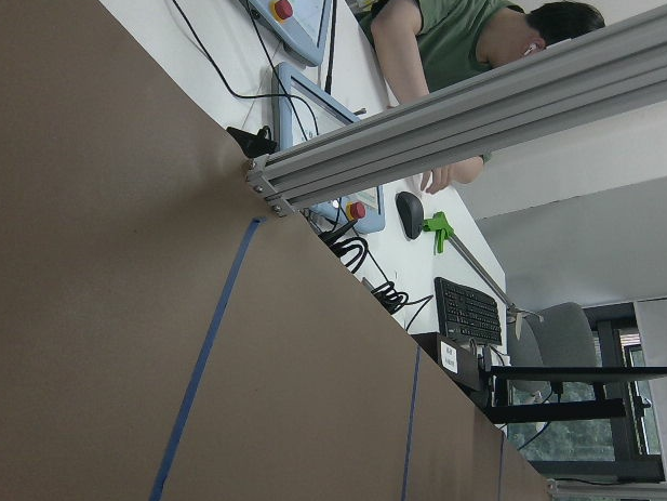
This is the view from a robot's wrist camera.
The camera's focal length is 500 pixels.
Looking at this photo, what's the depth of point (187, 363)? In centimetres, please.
42.4
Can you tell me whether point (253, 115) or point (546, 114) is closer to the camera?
point (546, 114)
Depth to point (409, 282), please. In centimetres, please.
107.5
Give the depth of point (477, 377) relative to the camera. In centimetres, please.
111.9
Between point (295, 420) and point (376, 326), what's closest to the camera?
point (295, 420)
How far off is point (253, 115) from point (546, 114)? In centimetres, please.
45.3
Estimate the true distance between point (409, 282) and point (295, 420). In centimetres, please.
59.7
